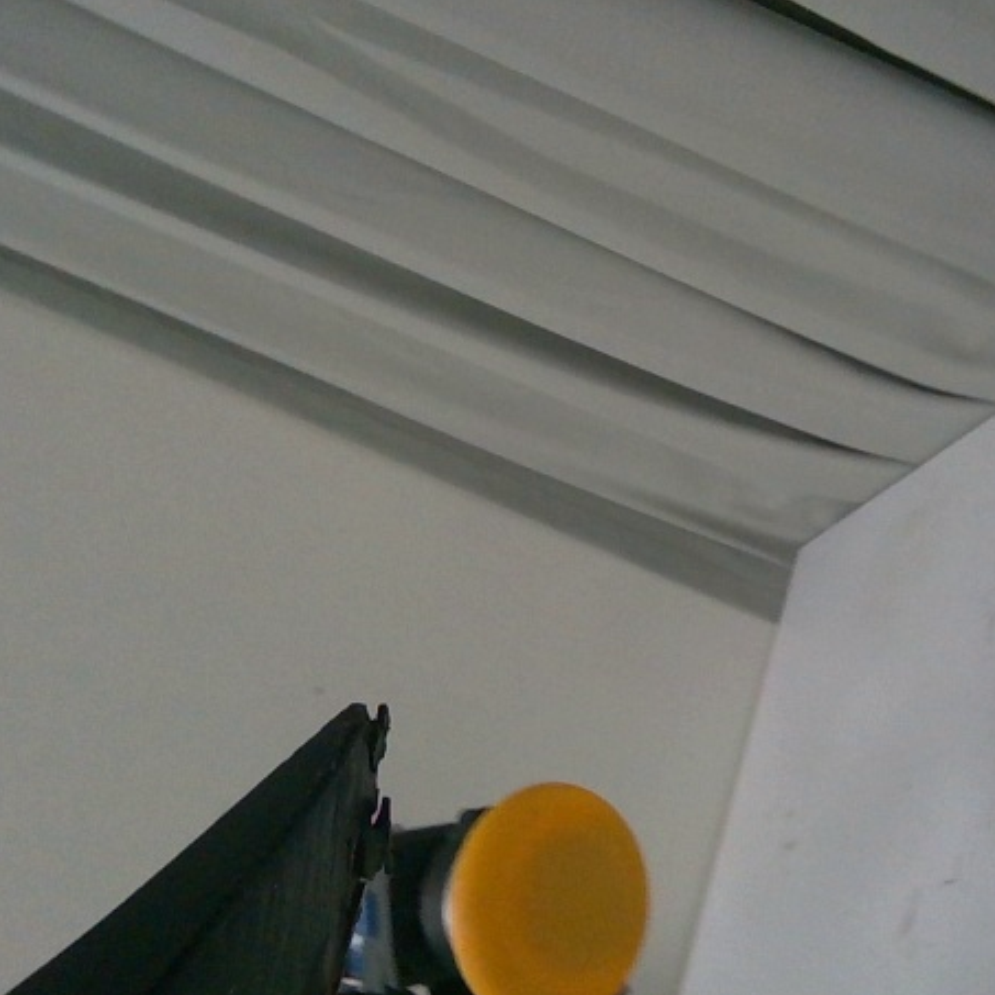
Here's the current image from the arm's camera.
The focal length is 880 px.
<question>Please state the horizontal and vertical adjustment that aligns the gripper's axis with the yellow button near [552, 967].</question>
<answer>Left: 0.9 in, then down: 3.1 in.</answer>
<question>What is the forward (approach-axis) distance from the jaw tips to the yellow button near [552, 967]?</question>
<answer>Approximately 0.7 in.</answer>
